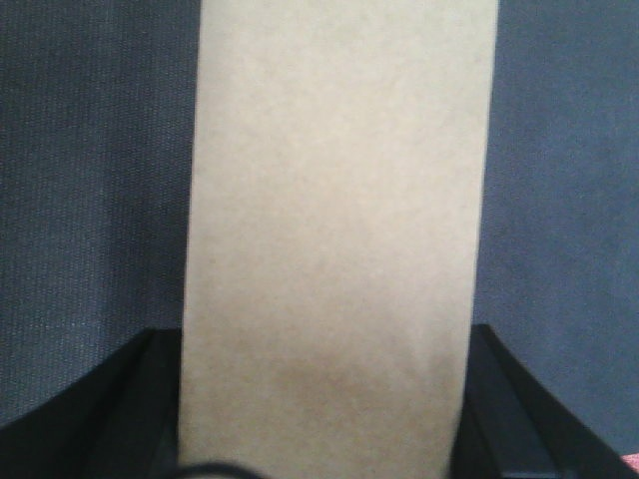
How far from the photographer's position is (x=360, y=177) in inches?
3.34

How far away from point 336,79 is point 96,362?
0.757 ft

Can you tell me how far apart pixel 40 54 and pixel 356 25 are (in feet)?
0.744

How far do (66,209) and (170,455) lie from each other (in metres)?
0.207

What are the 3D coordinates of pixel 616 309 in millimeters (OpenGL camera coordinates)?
(245, -72, -404)

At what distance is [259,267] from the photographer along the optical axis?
0.085 meters

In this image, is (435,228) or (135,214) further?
(135,214)

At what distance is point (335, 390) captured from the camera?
8.5 cm

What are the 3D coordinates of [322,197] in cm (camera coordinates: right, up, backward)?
(0.2, 0.4, -8.5)

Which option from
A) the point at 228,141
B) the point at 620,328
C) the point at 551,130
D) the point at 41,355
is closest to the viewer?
the point at 228,141

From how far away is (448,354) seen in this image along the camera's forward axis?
86 millimetres

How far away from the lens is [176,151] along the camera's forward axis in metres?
0.272

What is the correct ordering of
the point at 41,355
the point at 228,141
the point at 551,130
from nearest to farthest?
the point at 228,141
the point at 41,355
the point at 551,130

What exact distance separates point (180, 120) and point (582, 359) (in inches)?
13.67

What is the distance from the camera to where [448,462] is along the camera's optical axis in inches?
3.39

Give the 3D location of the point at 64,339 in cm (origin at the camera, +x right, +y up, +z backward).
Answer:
(-12.5, -6.0, -25.3)

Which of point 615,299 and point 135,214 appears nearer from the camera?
point 135,214

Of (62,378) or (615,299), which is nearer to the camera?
(62,378)

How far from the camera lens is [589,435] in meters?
0.070

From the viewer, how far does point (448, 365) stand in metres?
0.086

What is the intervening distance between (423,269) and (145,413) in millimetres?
51

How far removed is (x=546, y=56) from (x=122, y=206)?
314mm

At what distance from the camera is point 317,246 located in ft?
0.278
